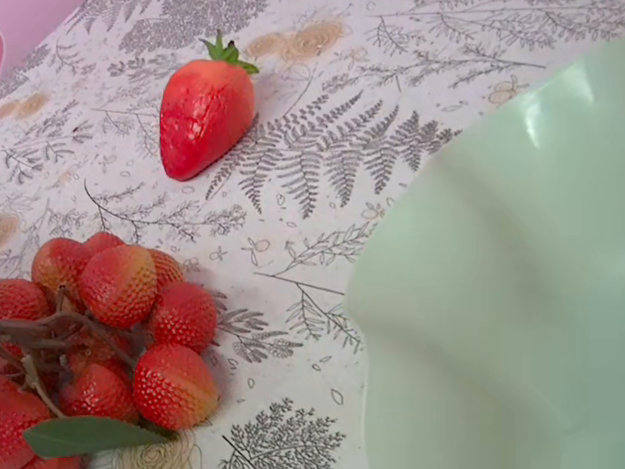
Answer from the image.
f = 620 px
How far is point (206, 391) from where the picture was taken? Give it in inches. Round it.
About 11 inches.
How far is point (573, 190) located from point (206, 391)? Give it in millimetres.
About 155 millimetres.
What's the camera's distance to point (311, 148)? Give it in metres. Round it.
About 0.40 metres.
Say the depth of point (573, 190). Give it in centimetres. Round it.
About 27 centimetres.
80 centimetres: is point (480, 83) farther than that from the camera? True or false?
False.
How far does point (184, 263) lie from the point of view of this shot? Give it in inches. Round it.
About 14 inches.
